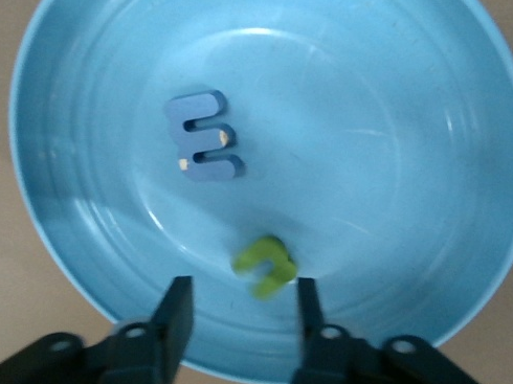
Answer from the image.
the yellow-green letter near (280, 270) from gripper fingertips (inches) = 1.1
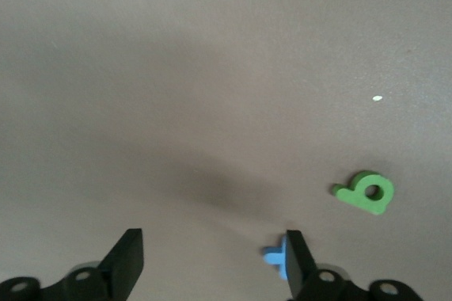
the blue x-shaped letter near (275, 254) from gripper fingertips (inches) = 2.1
